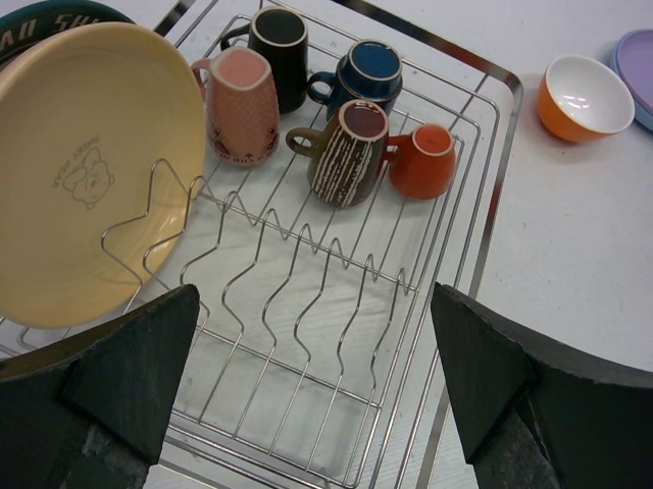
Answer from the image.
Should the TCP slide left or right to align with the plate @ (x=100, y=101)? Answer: left
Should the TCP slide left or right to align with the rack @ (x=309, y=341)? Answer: left
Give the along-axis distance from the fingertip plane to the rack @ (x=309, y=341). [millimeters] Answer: 93 millimeters
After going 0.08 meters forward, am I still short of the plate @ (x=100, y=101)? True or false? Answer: true
